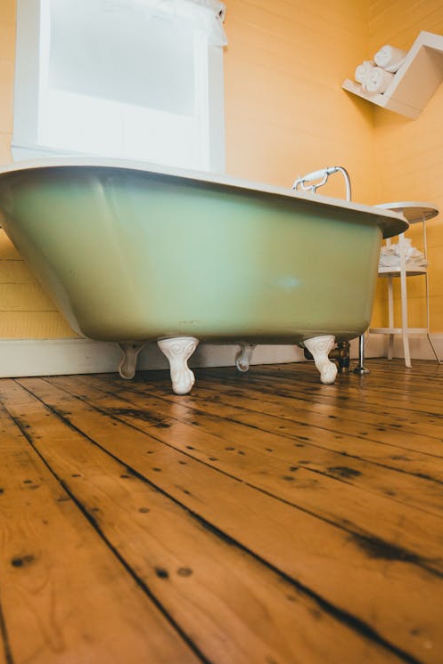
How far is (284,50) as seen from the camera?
3309 millimetres

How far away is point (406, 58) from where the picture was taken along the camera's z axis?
3.28 metres

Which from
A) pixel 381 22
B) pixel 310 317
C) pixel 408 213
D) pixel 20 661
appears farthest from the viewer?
pixel 381 22

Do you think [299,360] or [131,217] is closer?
[131,217]

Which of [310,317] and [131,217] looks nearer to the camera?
[131,217]

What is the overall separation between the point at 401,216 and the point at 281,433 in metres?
1.33

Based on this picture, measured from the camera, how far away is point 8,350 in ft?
7.14

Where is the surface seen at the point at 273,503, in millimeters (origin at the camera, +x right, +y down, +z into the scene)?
(67, 227, 623)

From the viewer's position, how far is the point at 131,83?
267cm

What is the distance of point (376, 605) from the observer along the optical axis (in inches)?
15.4

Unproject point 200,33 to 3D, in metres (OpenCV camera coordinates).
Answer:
(-0.13, -1.70, 2.92)

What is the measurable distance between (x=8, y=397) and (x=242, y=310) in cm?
88

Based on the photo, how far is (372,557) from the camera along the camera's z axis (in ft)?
1.56

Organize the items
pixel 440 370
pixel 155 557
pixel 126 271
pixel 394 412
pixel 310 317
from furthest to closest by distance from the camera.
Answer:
pixel 440 370
pixel 310 317
pixel 126 271
pixel 394 412
pixel 155 557

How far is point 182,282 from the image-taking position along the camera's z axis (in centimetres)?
167

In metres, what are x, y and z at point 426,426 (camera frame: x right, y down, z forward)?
(0.47, 0.23, 1.15)

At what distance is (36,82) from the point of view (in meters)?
2.34

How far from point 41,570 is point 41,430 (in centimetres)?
68

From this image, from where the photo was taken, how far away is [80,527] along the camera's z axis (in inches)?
21.2

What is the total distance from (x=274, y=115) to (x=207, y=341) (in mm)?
1973

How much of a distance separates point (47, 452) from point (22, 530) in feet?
1.19

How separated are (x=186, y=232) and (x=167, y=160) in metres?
1.28
